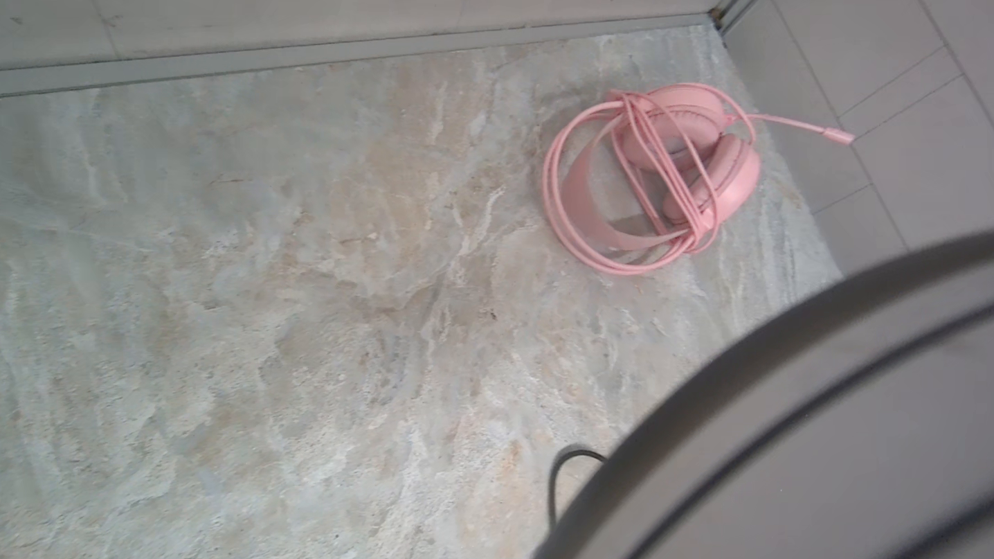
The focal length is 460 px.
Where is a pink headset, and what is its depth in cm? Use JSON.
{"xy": [668, 126], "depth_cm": 47.2}
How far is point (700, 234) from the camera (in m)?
0.481
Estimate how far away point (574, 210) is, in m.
0.486
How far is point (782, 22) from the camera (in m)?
0.674
